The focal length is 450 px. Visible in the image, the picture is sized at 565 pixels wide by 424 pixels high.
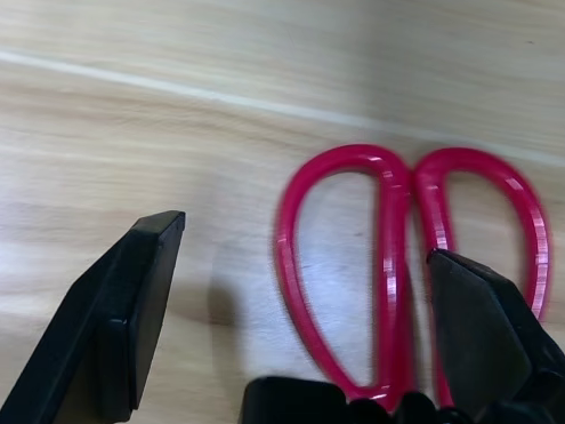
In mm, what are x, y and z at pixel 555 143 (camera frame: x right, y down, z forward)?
(94, -24, 155)

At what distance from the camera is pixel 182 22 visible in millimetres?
162

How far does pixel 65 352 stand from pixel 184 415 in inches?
2.69

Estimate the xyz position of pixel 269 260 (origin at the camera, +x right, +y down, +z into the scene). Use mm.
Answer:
(-4, 15, 140)

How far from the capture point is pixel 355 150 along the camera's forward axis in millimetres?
145

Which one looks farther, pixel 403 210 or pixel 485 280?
pixel 403 210

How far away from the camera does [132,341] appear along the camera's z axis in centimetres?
7.9

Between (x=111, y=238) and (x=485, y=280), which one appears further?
(x=111, y=238)

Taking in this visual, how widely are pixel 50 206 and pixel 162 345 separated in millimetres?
57

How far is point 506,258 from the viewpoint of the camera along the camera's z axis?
144mm

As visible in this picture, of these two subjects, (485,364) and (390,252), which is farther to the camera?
(390,252)

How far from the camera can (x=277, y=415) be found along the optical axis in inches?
2.37

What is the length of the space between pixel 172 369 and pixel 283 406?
0.258ft

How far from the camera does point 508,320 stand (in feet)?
0.281

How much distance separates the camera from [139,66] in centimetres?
15.7

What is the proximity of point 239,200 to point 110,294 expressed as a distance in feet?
0.223

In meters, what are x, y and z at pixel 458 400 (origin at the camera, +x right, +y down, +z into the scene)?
(0.039, 0.042, 0.099)

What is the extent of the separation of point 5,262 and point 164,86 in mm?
76

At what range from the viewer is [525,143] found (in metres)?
0.155

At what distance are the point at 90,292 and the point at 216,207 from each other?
6.5 centimetres

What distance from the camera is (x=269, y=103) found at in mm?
155
